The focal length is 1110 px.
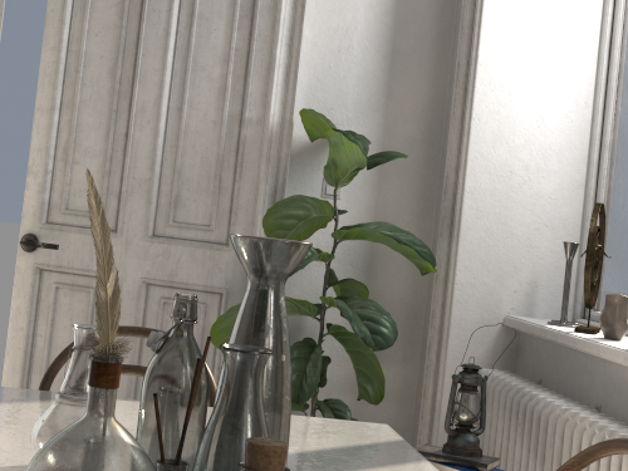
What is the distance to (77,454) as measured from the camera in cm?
119

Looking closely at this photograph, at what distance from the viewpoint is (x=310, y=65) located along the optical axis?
4.42 metres

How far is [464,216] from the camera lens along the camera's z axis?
415 cm

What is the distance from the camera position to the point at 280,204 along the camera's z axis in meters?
4.22

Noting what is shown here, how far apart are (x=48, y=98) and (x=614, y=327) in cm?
251

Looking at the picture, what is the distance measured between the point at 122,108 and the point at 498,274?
5.49 ft

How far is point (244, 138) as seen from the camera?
4.43m

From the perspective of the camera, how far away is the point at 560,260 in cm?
421

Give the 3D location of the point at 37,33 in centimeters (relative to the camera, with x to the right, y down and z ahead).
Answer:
(-1114, -812, 4385)

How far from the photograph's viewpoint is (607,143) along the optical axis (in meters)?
4.14

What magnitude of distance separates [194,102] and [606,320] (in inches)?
74.5

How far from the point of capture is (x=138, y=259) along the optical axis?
14.9 ft

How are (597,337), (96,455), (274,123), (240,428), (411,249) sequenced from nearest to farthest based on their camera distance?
(96,455), (240,428), (597,337), (411,249), (274,123)

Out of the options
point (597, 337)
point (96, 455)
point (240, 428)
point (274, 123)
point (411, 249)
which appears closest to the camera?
point (96, 455)

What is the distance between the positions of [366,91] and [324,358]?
3.55 ft

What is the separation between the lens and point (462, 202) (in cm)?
415

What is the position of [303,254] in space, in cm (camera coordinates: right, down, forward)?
(-1, 3, 151)

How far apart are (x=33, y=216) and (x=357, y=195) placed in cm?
138

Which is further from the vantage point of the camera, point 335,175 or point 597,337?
point 335,175

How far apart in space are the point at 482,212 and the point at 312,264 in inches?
28.2

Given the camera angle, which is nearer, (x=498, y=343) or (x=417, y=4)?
(x=498, y=343)

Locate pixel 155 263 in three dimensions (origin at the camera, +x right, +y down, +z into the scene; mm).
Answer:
(-647, 112, 4514)
